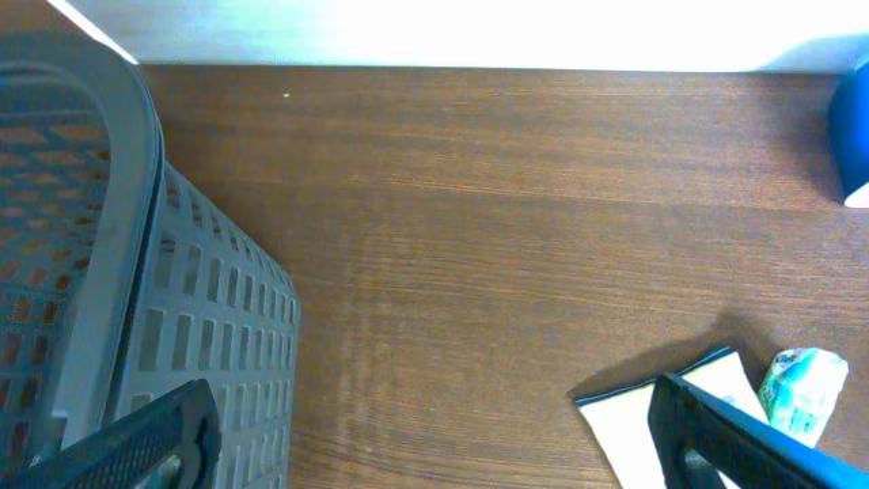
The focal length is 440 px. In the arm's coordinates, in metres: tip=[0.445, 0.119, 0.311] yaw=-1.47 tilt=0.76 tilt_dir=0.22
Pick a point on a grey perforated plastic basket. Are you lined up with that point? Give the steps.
Grey perforated plastic basket: at (150, 300)
Where the gripper would land if lowered vertically: (475, 387)
Gap right in the image ≈ -0.134 m
Gap up in the image ≈ 0.037 m
Image right, in the arm's axes = (cos(yaw), sin(yaw)) = (cos(-1.47), sin(-1.47)) = (0.101, -0.995)
Image up, in the arm's axes = (-sin(yaw), cos(yaw)) = (0.995, 0.101)
Move = gap right × image right + gap up × image up = -0.134 × (0.101, -0.995) + 0.037 × (0.995, 0.101) = (0.023, 0.137) m
Goal = tip + move = (0.445, 0.119) + (0.023, 0.137) = (0.468, 0.256) m
Length of the move = √(0.023² + 0.137²) = 0.139 m
Lined up (within 0.02 m)? 0.139 ≥ 0.02, so no
